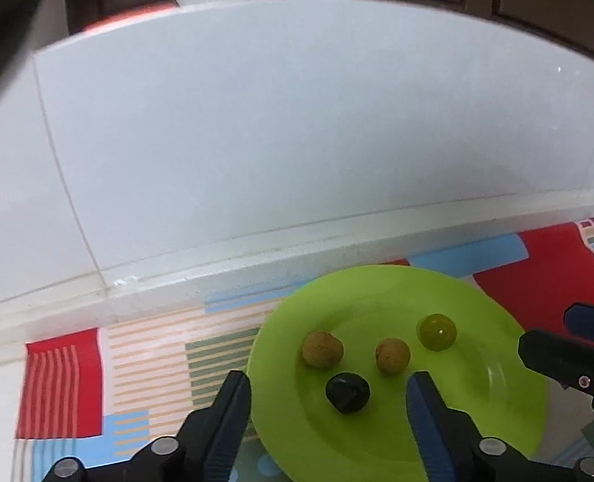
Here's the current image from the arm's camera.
Input: So how far away from us is the surface at (239,229) in this picture? Answer in cm. A rough figure will do.
Output: 29
Input: Is the surface at (30,213) more than 18 cm from where the picture was taken? Answer yes or no.
Output: yes
Input: whats closer to the camera the surface at (332,15) or the surface at (155,319)
Output: surface at (332,15)
Input: What's the range from the camera to the surface at (508,309)? Answer in cm. A rough figure will do.
Output: 29
Input: How far does the camera sit from the surface at (516,42)? Answer in cm. A rough figure will do.
Output: 25
